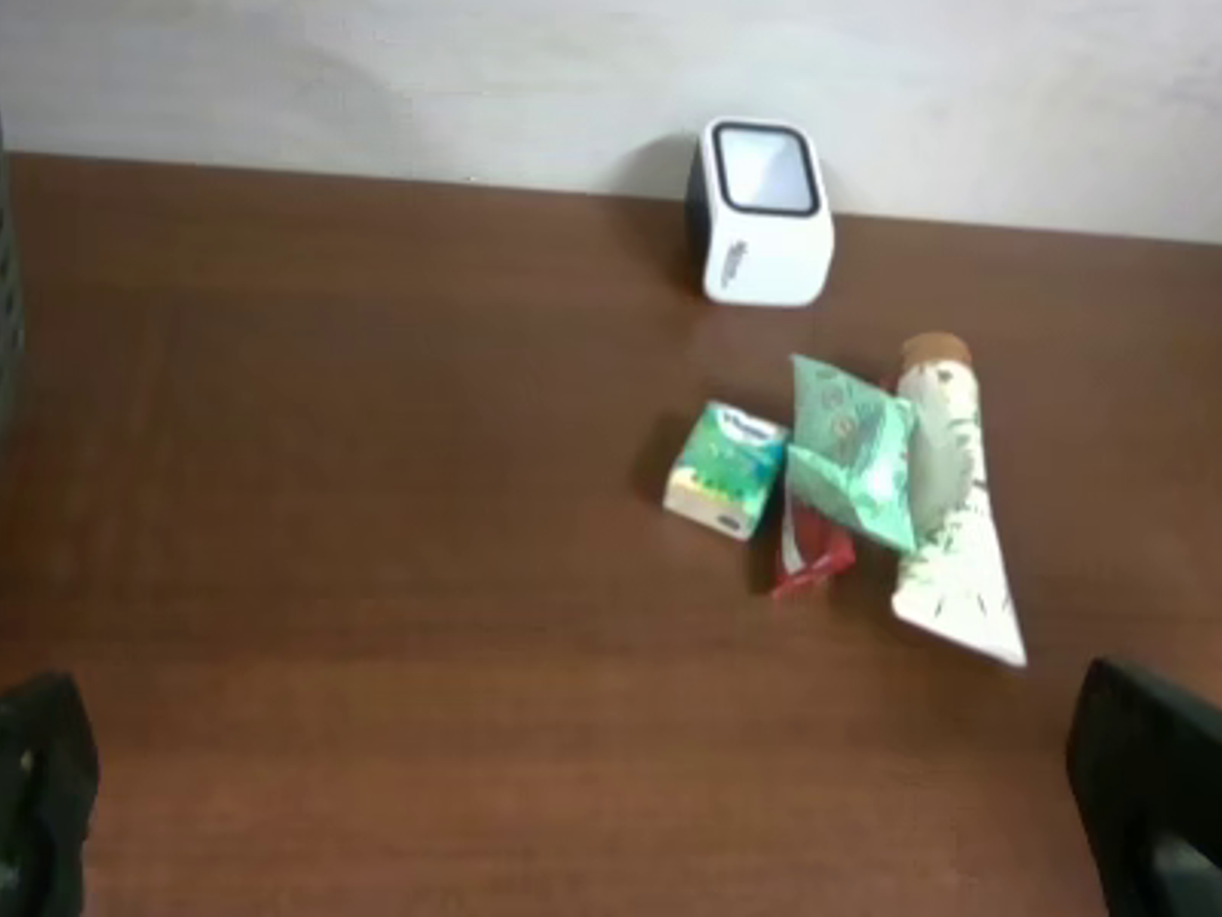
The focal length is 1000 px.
**Question:** Is the small green-and-white box at (725,472) over 4.2 inches across?
**Answer:** No.

**Question:** the spot where the white barcode scanner at (759,212) is: what camera-relative move (left/right, up/down, forward/back) gets the teal packet at (847,478) there?
**Answer:** Left 1 inch, up 6 inches, forward 7 inches.

**Question:** is the small green-and-white box at (725,472) down or up from the white barcode scanner in the photo? one word answer
**Answer:** Down.

